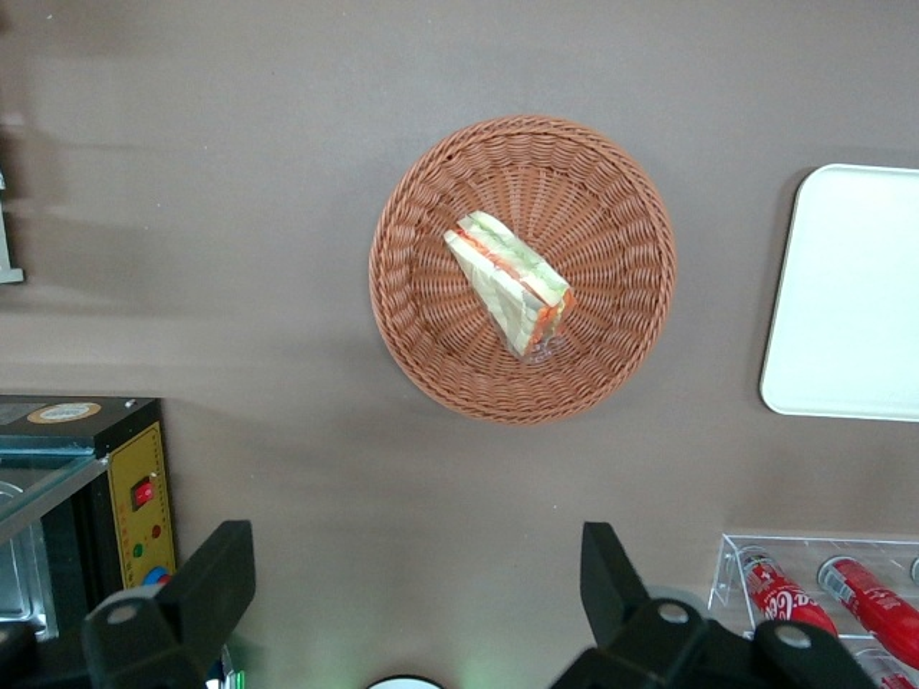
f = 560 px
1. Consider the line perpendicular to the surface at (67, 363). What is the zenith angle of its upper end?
0°
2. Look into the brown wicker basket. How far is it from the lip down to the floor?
4.5 cm
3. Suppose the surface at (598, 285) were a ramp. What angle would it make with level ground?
3°
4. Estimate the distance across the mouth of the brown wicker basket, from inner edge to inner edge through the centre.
27.4 cm
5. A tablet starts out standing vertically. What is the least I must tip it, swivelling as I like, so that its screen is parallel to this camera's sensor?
78°
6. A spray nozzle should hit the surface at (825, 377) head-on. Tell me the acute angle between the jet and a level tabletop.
89°
